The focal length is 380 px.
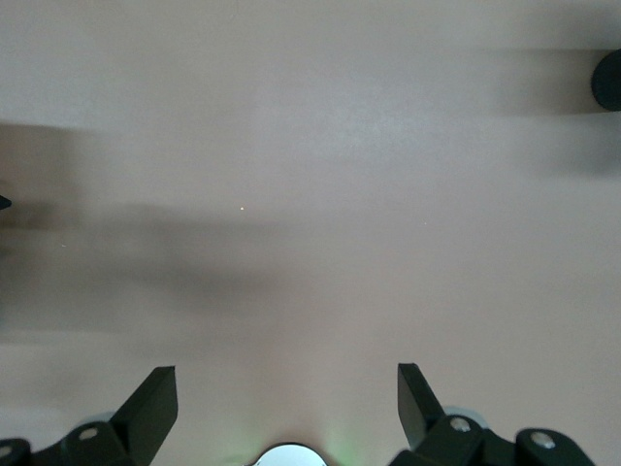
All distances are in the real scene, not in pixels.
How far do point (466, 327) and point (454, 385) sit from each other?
0.386 ft

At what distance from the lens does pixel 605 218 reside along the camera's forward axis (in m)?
0.645

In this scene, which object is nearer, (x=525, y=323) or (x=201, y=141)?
(x=201, y=141)

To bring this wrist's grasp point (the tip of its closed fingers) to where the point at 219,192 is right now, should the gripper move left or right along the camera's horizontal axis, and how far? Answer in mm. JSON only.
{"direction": "left", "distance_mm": 145}

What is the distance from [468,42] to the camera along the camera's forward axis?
0.592m

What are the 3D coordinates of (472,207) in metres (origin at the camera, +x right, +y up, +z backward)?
(0.272, 0.047, -0.639)

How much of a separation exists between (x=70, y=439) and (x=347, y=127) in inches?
22.68

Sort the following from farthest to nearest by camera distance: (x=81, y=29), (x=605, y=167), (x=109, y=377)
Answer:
(x=109, y=377) > (x=605, y=167) > (x=81, y=29)

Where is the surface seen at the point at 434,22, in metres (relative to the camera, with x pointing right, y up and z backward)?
(0.191, 0.333, -0.586)

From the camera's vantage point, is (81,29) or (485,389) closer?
(81,29)

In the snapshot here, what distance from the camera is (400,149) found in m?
0.621

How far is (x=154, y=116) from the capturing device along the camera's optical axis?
0.607m

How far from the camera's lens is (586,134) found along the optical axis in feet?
2.033

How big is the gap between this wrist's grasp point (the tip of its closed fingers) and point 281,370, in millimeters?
562

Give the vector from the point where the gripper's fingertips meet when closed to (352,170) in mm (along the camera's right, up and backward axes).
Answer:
(77, 167, -463)

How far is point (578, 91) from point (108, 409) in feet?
3.276

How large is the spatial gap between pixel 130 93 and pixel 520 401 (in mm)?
884

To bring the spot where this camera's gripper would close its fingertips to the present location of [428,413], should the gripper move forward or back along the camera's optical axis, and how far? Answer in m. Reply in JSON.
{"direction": "back", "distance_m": 0.050}

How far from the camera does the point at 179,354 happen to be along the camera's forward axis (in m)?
0.683

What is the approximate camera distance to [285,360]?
687mm

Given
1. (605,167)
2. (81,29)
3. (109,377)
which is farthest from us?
(109,377)

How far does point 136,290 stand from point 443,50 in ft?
2.148

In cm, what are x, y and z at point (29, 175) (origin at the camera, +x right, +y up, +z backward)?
(-47.3, 9.9, -62.0)

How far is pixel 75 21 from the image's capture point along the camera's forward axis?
0.579 metres

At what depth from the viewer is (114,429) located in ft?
0.365

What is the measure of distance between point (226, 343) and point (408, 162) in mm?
450

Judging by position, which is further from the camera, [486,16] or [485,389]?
[485,389]
